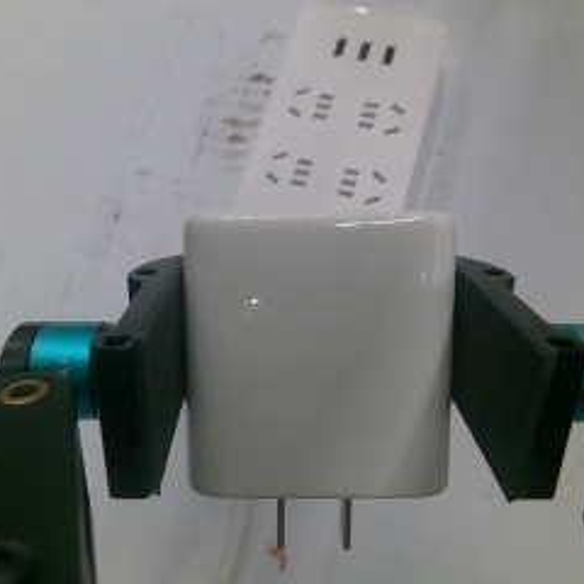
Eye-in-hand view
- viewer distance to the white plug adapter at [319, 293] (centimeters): 9
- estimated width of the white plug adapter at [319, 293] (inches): 2
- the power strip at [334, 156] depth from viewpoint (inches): 11
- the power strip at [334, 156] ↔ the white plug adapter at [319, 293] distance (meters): 0.20
